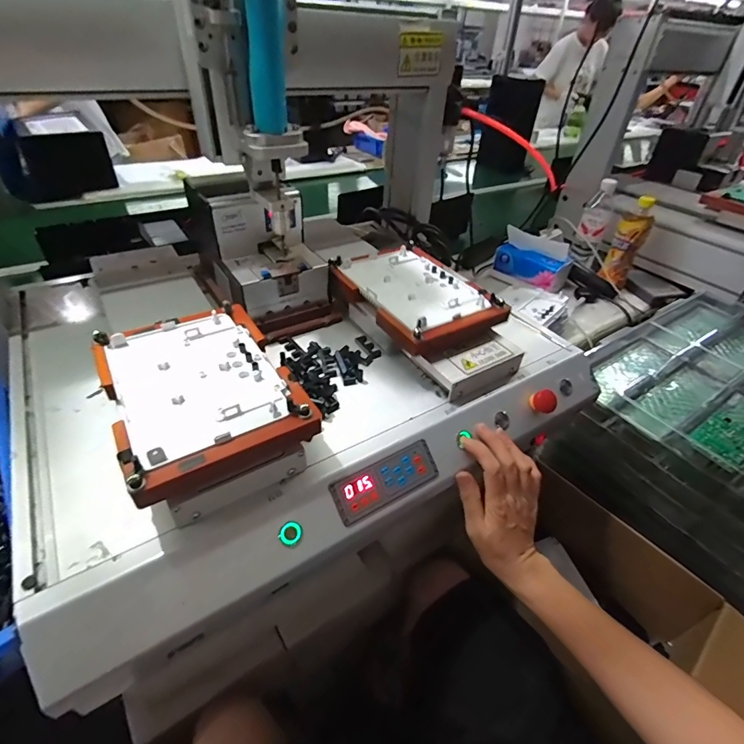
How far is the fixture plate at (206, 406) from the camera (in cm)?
40.7
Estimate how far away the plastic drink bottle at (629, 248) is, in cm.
97.0
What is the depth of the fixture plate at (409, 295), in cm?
57.7
